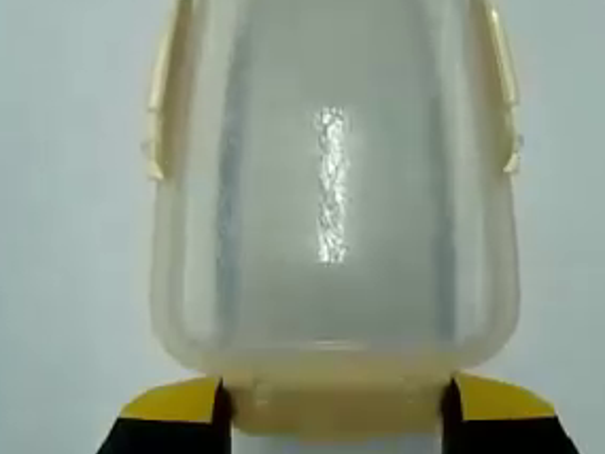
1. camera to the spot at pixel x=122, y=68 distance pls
9.4 inches
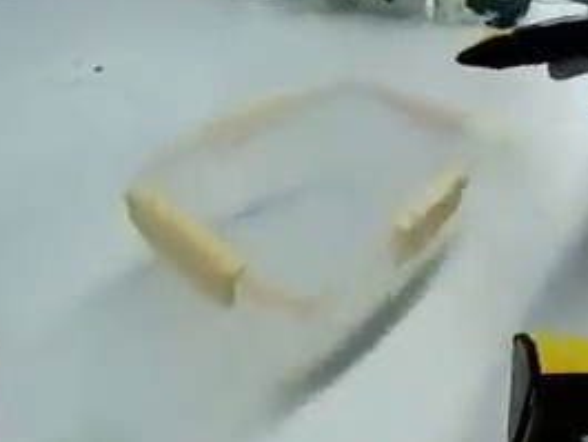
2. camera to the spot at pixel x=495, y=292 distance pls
9.9 inches
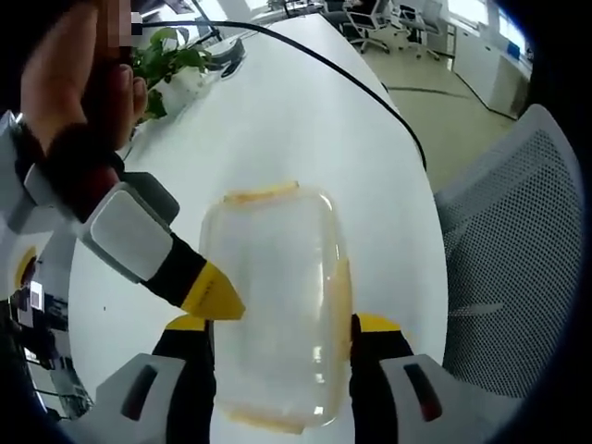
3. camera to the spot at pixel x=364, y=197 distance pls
7.8 inches
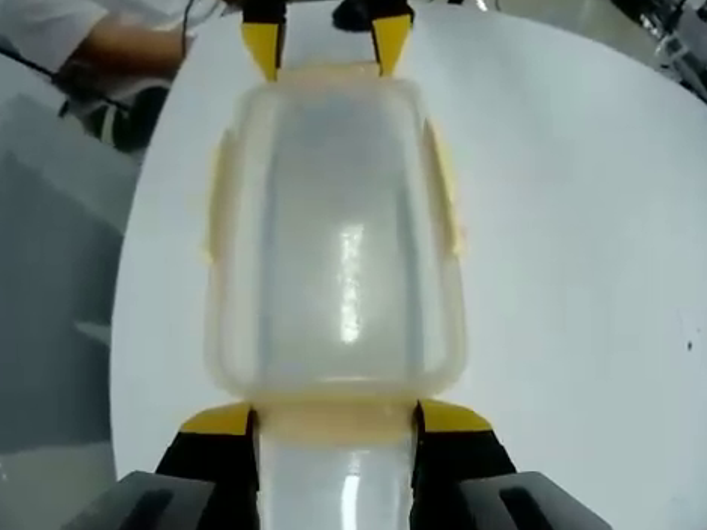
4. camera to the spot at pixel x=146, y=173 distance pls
10.0 inches
